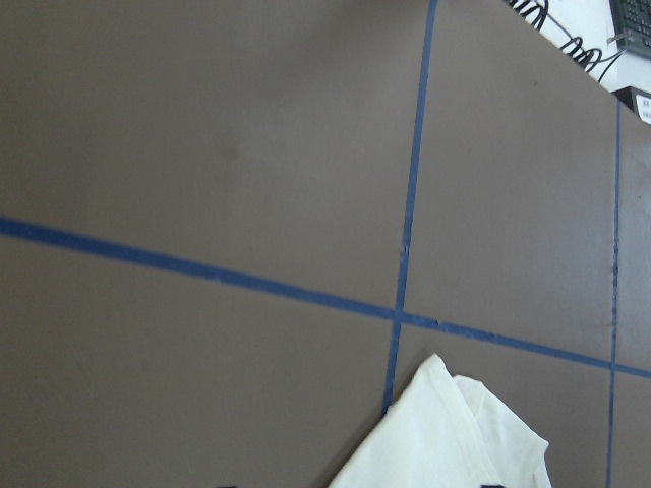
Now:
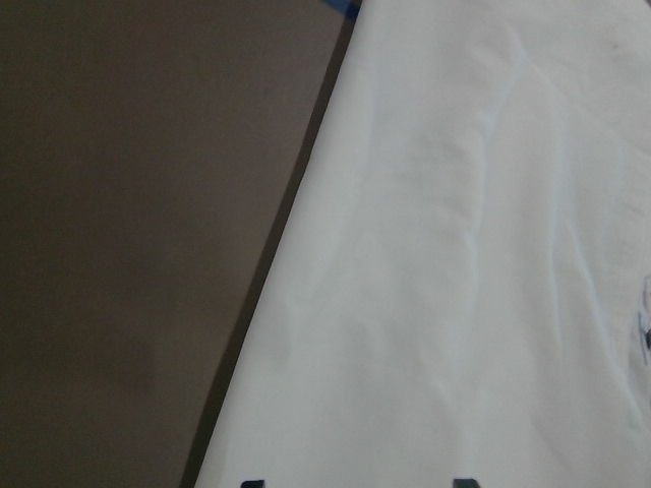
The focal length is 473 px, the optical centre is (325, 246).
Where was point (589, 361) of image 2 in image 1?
out of view
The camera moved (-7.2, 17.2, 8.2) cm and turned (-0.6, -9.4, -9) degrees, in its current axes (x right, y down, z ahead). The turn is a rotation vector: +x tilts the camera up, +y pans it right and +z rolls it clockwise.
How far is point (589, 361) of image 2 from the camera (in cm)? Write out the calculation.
In image 1: out of view, so can't triangulate
Estimated depth ~ 28.8 cm
